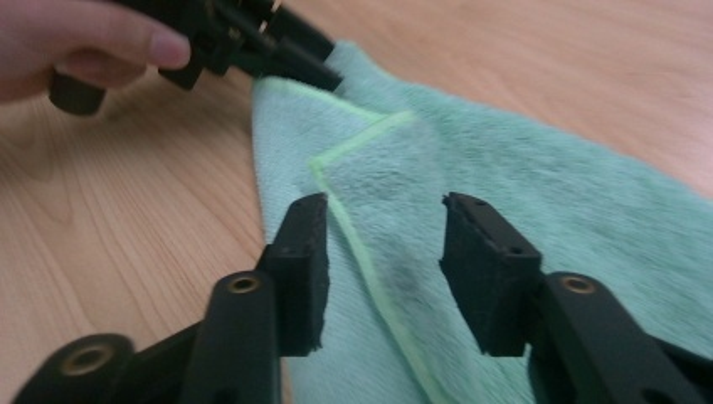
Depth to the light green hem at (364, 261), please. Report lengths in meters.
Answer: 0.148
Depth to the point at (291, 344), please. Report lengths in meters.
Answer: 0.074
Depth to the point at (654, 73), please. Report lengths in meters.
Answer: 0.211
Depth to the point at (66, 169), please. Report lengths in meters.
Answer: 0.208
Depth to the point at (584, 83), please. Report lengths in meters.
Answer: 0.212
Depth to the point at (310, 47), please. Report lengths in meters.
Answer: 0.220
